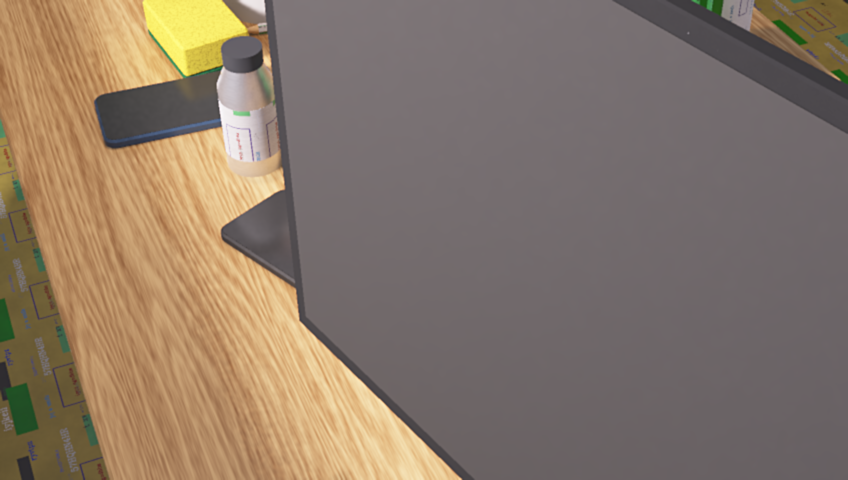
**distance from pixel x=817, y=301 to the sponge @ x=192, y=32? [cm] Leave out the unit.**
78.8

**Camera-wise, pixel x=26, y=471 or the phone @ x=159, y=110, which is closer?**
phone @ x=159, y=110

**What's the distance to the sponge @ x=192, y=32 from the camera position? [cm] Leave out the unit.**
109.9

